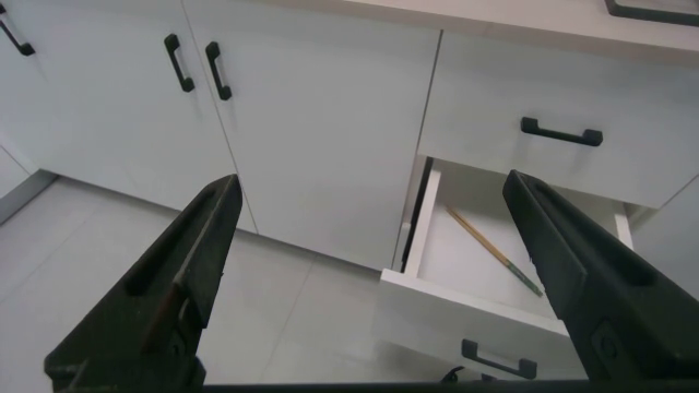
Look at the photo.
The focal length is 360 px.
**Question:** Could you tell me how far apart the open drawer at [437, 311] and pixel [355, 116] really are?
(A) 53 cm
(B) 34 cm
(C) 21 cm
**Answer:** (B)

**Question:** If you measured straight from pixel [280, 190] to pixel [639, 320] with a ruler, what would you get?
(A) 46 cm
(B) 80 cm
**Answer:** (B)

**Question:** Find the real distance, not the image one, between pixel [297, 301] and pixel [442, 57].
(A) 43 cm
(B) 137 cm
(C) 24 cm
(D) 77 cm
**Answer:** (D)

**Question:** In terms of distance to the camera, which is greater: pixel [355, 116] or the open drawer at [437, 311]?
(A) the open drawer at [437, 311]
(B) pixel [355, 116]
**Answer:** (B)

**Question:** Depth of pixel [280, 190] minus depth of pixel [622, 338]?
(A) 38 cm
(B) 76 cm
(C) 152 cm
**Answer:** (B)

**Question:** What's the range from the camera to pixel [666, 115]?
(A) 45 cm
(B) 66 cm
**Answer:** (A)

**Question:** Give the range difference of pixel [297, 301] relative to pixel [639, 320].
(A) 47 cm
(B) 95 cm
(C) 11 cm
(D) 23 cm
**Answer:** (B)

